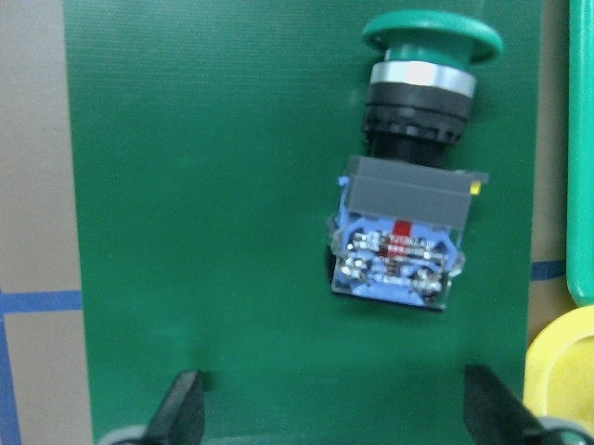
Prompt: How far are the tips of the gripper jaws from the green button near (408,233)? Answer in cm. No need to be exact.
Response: 7

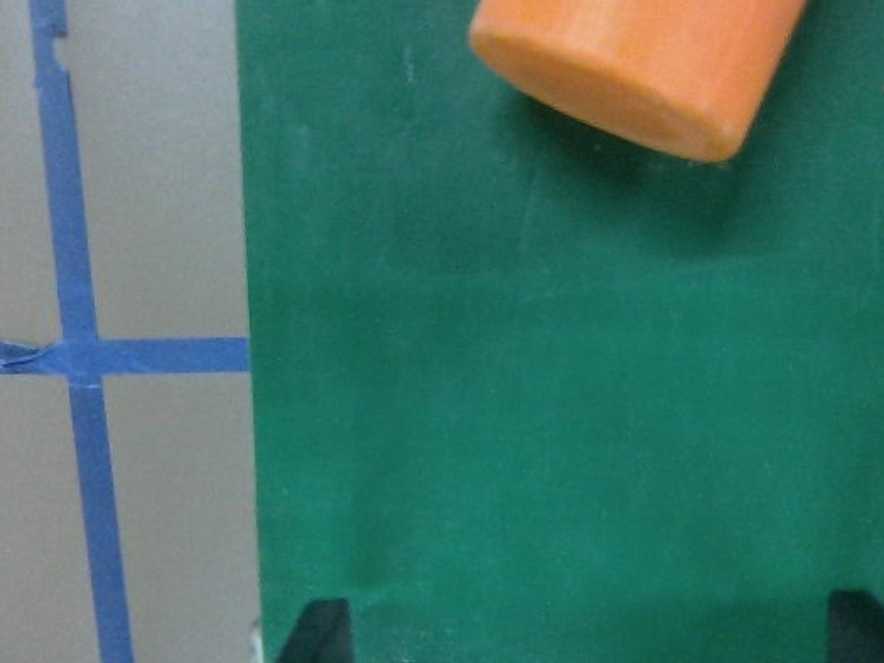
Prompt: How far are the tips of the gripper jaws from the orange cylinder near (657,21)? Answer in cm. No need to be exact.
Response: 11

